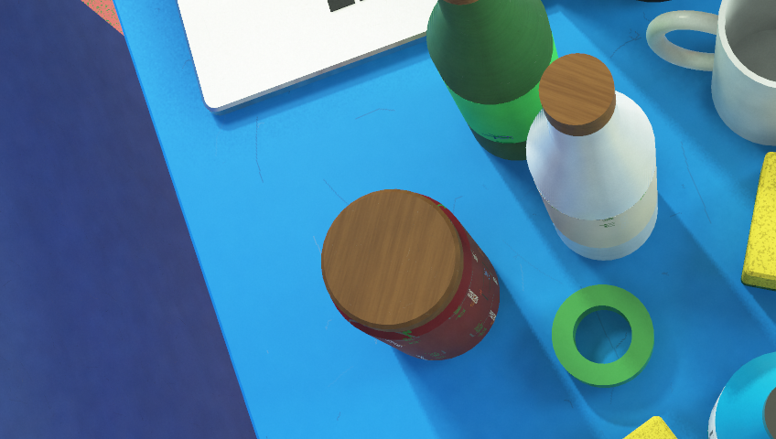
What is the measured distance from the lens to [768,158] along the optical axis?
0.681 meters

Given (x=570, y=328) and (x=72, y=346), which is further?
(x=72, y=346)

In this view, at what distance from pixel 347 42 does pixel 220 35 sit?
0.266ft

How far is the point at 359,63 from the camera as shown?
2.550 ft

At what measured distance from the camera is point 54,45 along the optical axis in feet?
3.823

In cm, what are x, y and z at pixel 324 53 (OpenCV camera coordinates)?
(-3.8, -10.0, 77.6)

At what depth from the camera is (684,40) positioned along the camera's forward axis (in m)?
0.743

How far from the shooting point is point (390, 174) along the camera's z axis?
2.507 ft

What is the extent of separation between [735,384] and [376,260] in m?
0.175

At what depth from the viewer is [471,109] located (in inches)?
25.91

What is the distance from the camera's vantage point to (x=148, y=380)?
1.056 metres

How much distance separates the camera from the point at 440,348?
0.684 meters

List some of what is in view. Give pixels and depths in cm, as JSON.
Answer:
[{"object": "bottle", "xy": [593, 160], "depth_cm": 56.0}]

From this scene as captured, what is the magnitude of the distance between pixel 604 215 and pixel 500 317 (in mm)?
143

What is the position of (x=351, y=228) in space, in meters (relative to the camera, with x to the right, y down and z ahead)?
(-0.018, 0.004, 0.622)

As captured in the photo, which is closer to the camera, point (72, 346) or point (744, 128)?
point (744, 128)

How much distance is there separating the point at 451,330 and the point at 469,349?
79mm

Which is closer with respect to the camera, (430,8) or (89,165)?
(430,8)
